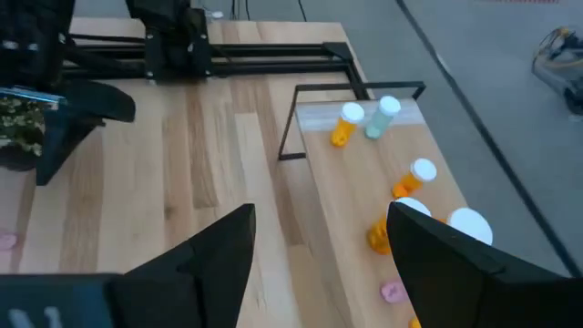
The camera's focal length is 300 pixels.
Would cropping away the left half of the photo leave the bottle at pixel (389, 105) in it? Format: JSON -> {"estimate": "yes"}
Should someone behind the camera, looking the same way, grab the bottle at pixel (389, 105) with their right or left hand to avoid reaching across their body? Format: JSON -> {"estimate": "right"}
